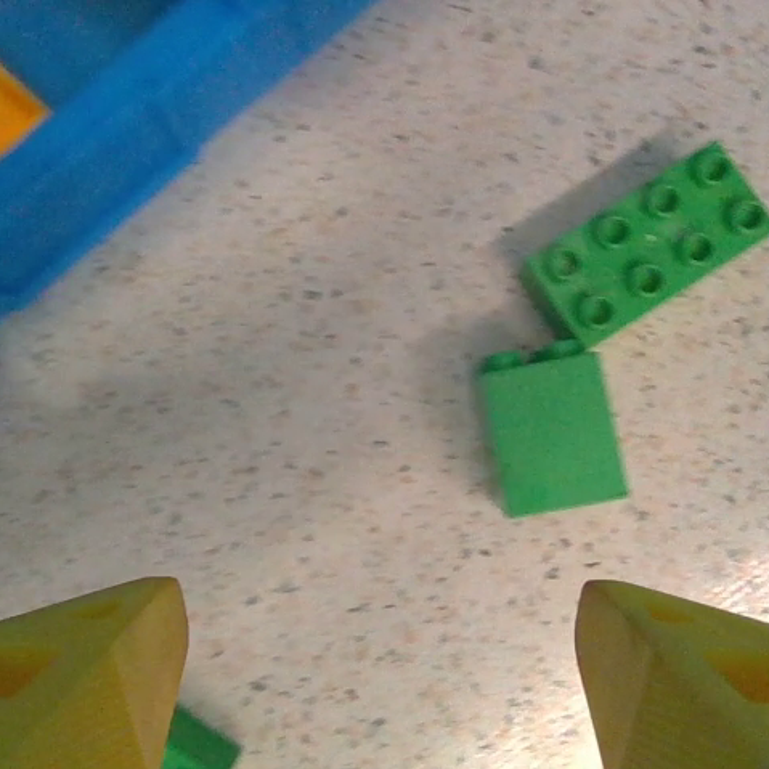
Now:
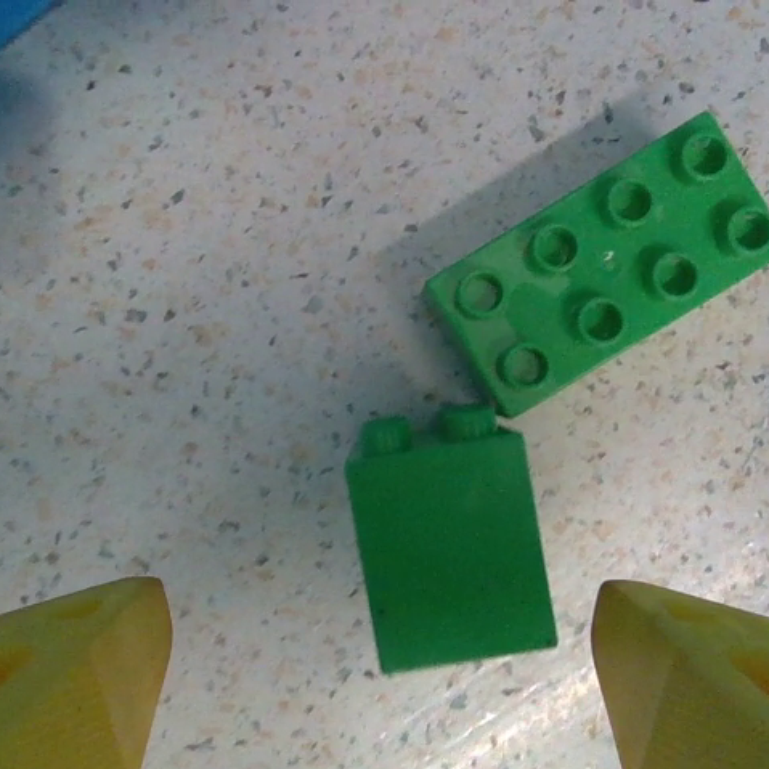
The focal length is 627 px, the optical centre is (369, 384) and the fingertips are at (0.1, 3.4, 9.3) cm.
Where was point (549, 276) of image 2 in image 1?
[610, 251]
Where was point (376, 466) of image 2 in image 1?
[494, 378]
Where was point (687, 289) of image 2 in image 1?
[707, 257]
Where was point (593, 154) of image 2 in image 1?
[635, 173]
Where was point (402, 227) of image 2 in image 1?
[500, 228]
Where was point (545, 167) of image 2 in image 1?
[601, 184]
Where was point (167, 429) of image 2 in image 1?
[334, 374]
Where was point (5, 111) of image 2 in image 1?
[220, 159]
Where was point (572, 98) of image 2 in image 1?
[619, 136]
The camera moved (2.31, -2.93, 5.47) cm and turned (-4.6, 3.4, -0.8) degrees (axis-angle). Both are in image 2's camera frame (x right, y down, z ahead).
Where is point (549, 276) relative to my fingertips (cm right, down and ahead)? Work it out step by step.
Same point in image 1: (610, 251)
Lens distortion: small
Without the rotation = (610, 251) rotated by (4.6, -3.4, 0.8) degrees = (575, 204)
Shift in y = 204 - 276 = -72 px
Pixels from centre = 204 - 384 = -180 px
Depth = (focal length × move down - pixels from centre × move ahead) / shift = (627 × (-2.93) - (-180) × 5.47) / (-72) = (-1837.11 - (-984.6)) / (-72) = -852.51 / (-72) = 11.8 cm
Right of the camera = (x - centre x) × depth / focal length = (549 - 369) × 11.8 / 627 = 3.4 cm
Down from the camera = (y - centre y) × depth / focal length = (276 - 384) × 11.8 / 627 = -2.0 cm
From the fingertips = (right, down, depth) - fingertips = (3.4, -2.0, 11.8) - (0.1, 3.4, 9.3) = (3.3, -5.4, 2.5) cm
Between the fingers? no
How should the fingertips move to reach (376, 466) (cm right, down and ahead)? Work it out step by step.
Same point in image 1: (494, 378)
Lens distortion: small
Without the rotation = (494, 378) rotated by (4.6, -3.4, 0.8) degrees = (457, 329)
Shift in y = 329 - 466 = -137 px
Pixels from centre = 329 - 384 = -55 px
Depth = (focal length × move down - pixels from centre × move ahead) / shift = (627 × (-2.93) - (-55) × 5.47) / (-137) = (-1837.11 - (-300.85)) / (-137) = -1536.26 / (-137) = 11.2 cm
Right of the camera = (x - centre x) × depth / focal length = (376 - 369) × 11.2 / 627 = 0.1 cm
Down from the camera = (y - centre y) × depth / focal length = (466 - 384) × 11.2 / 627 = 1.5 cm
From the fingertips = (right, down, depth) - fingertips = (0.1, 1.5, 11.2) - (0.1, 3.4, 9.3) = (0.0, -1.9, 1.9) cm
Between the fingers? no
